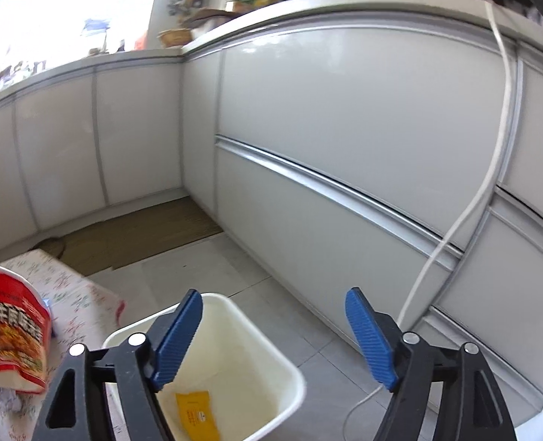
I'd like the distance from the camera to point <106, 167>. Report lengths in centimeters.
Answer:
80.5 cm.
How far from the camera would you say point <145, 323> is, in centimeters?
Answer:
27.7 cm.
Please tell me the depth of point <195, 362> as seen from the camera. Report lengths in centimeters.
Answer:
37.3 cm.
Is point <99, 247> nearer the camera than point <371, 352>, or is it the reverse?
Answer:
Point <371, 352>.
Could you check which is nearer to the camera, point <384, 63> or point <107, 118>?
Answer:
Point <384, 63>.
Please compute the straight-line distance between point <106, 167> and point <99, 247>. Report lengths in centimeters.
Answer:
35.0 cm.
